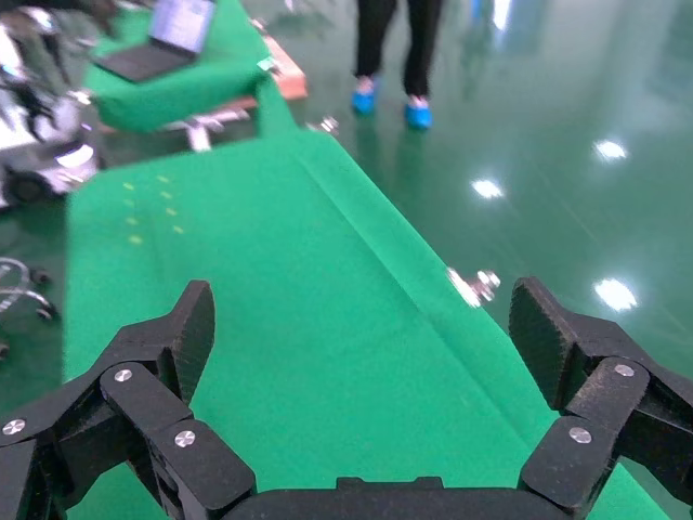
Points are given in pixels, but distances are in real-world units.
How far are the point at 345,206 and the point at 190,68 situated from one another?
2.779 ft

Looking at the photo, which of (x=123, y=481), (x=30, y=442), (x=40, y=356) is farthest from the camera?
(x=40, y=356)

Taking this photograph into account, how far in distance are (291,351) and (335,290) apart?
0.12 m

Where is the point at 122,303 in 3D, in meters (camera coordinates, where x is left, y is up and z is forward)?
(0.333, -0.065, 0.690)

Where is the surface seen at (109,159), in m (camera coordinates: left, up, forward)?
(1.039, 0.440, 2.038)

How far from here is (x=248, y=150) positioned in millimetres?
996

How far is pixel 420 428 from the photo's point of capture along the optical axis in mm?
528

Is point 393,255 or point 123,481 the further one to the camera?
point 393,255

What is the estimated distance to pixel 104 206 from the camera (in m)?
0.88

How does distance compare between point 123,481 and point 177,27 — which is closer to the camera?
point 123,481

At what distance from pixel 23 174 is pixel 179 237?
4.195ft

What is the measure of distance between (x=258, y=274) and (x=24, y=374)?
899 mm

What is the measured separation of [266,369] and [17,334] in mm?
1087

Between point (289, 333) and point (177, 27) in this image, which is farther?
point (177, 27)

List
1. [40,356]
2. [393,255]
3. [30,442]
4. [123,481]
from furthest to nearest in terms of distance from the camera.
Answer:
[40,356], [393,255], [123,481], [30,442]

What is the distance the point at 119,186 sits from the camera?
0.93 m

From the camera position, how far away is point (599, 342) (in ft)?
0.37

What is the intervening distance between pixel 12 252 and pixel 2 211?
0.947 ft

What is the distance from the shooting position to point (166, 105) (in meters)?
1.33

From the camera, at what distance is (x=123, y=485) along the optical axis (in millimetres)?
498

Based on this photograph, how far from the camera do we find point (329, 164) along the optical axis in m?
0.94

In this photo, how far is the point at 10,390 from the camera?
116.6 centimetres

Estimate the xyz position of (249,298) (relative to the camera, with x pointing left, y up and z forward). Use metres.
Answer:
(0.142, -0.056, 0.687)
